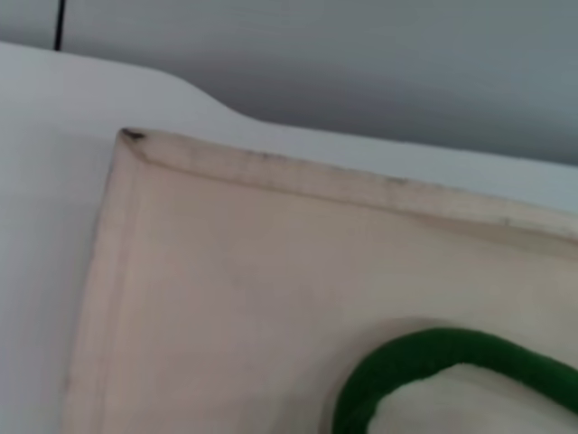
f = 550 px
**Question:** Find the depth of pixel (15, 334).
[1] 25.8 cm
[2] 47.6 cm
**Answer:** 1

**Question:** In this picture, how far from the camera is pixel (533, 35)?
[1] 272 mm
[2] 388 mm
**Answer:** 2

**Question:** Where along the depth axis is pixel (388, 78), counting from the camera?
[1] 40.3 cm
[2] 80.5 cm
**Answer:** 1

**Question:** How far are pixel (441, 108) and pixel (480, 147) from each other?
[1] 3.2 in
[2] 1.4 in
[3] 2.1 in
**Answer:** 3

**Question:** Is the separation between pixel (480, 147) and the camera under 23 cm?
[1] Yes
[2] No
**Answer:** 2

